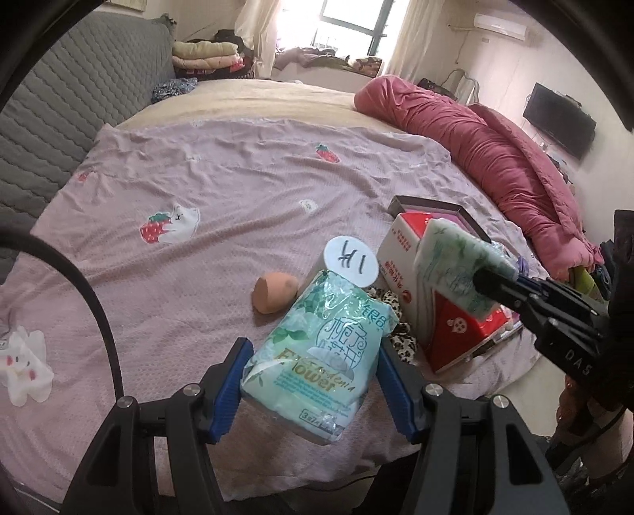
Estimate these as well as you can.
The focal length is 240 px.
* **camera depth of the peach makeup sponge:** 23.3 cm
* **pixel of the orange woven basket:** Can't see any orange woven basket
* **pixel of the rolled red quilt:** (495,159)
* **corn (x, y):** Not in view
